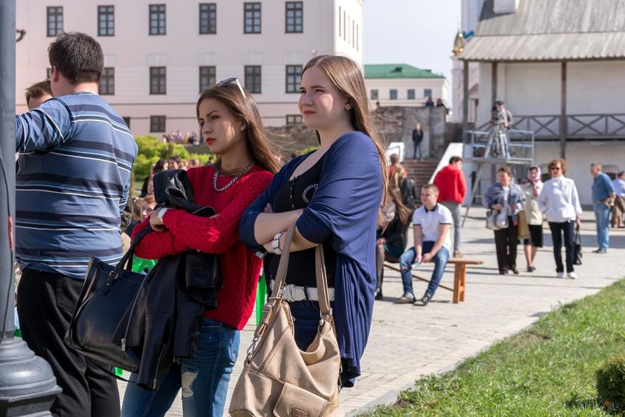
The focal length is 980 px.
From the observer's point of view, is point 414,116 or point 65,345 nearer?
point 65,345

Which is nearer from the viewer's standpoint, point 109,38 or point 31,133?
point 31,133

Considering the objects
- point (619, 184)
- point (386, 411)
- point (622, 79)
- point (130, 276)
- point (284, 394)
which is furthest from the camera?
point (622, 79)

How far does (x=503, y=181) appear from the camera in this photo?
1617cm

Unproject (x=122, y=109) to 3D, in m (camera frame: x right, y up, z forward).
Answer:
(-12.12, 6.31, 62.38)

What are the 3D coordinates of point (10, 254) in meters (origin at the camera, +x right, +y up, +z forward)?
(-1.06, -0.16, 3.44)

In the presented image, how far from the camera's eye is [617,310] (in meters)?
10.5

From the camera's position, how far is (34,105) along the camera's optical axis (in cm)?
511

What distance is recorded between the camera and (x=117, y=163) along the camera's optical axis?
4.33 meters

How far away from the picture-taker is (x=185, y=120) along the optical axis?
2425 inches

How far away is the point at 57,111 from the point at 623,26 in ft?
140

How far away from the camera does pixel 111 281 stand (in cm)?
376

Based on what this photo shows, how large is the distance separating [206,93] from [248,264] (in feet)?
2.39

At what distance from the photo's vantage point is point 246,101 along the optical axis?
4.05 metres

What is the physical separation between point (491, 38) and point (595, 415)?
128 feet

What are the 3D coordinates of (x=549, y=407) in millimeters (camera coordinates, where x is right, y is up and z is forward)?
(1438, -1208, 5930)

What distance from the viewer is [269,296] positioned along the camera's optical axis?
3.48m

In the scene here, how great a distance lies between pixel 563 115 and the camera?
137 feet

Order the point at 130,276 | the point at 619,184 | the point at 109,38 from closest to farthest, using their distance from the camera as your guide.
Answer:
the point at 130,276
the point at 619,184
the point at 109,38

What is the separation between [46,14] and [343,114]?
6365 centimetres

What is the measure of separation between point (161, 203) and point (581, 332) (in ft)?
19.8

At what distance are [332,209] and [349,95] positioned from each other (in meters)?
0.52
